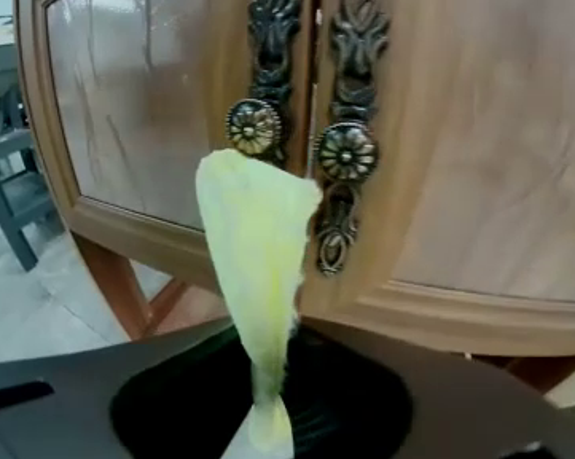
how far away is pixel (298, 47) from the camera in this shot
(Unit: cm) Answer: 7.1 cm
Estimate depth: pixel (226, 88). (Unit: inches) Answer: 3.6 in
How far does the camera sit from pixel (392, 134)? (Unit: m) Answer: 0.082 m
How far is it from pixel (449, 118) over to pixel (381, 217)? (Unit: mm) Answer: 48 mm
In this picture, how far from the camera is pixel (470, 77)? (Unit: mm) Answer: 63 mm
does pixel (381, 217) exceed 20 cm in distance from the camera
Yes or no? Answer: no
